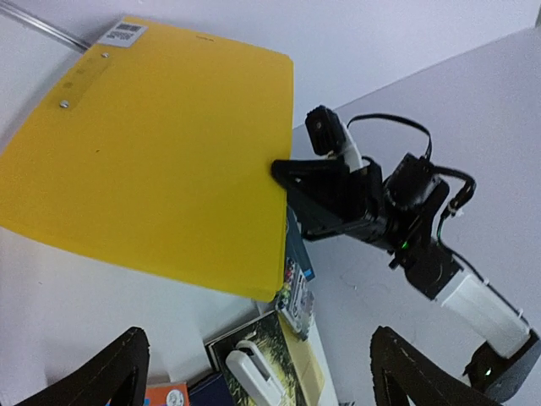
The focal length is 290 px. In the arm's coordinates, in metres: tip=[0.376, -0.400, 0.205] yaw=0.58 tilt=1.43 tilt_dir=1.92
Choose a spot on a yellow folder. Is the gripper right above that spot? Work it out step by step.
Yellow folder: at (138, 167)
Where the gripper would land: (52, 359)
Gap right in the image ≈ -0.040 m (measured in the arm's xy plane; from this camera angle, the point appears right of the landing spot)
Gap up in the image ≈ 0.119 m
Image right, in the arm's axes = (cos(yaw), sin(yaw)) = (cos(0.58), sin(0.58)) = (0.836, 0.548)
Image up, in the arm's axes = (-sin(yaw), cos(yaw)) = (-0.548, 0.836)
Move = gap right · image right + gap up · image up = -0.040 · (0.836, 0.548) + 0.119 · (-0.548, 0.836) = (-0.099, 0.078) m
Target = tip + move = (0.376, -0.400) + (-0.099, 0.078) = (0.277, -0.322) m
Distance to move = √((-0.099)² + 0.078²) = 0.126 m
Lined up (within 0.02 m)? 0.126 ≥ 0.02, so no
